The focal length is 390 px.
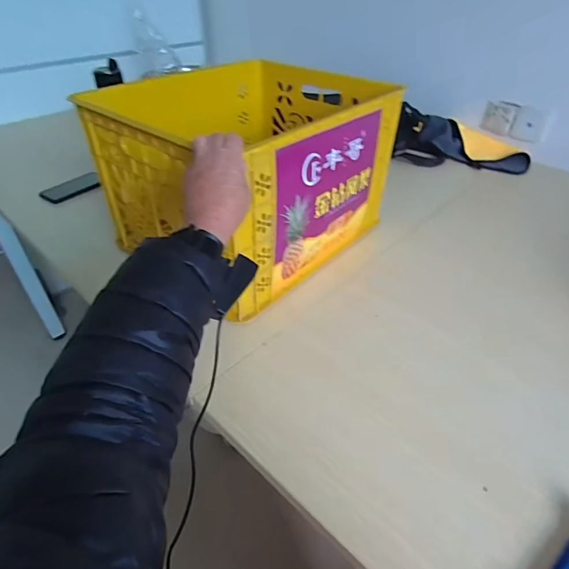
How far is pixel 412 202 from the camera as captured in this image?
1028 mm

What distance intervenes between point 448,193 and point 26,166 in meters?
1.84

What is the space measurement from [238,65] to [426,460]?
2.993 feet

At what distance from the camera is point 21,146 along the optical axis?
5.848ft

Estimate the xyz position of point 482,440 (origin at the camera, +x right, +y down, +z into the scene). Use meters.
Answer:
(0.248, 0.195, 0.489)

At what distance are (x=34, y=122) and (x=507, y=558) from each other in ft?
7.25

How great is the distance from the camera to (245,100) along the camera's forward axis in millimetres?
976

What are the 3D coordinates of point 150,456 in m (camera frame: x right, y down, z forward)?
(-0.087, 0.112, 0.254)

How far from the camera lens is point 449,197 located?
43.07 inches

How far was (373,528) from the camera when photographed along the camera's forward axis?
417mm

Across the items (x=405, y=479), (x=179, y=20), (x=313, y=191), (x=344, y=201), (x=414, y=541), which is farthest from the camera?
(x=179, y=20)

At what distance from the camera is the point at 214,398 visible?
20.48 inches

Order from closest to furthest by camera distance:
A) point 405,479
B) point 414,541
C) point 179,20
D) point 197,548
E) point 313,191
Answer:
point 414,541, point 405,479, point 313,191, point 197,548, point 179,20

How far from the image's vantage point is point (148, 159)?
59.0cm

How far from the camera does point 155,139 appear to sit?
0.55m

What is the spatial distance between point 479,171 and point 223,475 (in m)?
1.15

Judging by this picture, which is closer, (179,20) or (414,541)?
(414,541)

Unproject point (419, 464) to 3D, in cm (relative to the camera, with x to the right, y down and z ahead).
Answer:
(16.4, 21.9, 47.5)

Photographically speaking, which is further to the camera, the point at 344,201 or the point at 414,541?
the point at 344,201

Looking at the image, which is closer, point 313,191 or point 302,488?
point 302,488

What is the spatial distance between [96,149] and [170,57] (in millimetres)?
1187

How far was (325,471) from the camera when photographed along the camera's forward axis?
45.7cm

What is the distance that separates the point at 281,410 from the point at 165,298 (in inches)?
10.71
